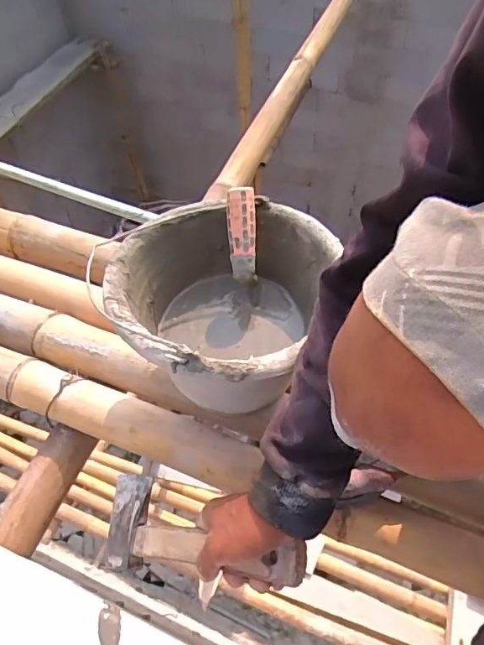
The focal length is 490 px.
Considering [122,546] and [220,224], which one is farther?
[220,224]

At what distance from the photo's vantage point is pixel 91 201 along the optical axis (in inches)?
36.39

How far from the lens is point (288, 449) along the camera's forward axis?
1.296 feet

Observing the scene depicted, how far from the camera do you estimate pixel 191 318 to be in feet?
1.937

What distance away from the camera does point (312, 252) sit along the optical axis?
544 millimetres

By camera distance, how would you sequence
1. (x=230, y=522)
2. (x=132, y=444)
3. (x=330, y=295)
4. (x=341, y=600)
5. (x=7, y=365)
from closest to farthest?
(x=330, y=295) → (x=230, y=522) → (x=132, y=444) → (x=7, y=365) → (x=341, y=600)

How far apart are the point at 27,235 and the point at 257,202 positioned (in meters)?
0.424

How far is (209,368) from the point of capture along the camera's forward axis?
1.374 ft

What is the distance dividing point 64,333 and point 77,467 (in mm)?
179

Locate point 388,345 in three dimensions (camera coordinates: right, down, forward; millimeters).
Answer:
(47, 7, 154)

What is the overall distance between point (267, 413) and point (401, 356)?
42.9 centimetres

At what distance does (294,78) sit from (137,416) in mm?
884

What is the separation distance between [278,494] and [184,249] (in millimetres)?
310

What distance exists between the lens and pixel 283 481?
39.5 centimetres

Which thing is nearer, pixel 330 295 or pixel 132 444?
pixel 330 295

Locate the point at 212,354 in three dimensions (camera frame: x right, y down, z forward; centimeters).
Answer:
(-3.4, 3.7, 56.3)

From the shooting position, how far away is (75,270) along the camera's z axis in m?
0.764

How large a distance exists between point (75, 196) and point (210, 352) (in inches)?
20.89

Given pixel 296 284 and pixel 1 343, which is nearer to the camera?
pixel 296 284

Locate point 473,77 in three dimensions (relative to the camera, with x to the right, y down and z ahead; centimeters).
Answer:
(9.0, -9.5, 19.1)

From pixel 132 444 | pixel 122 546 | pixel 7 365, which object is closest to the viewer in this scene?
pixel 122 546

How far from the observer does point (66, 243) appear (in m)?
0.766

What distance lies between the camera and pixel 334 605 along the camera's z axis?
176.6 centimetres
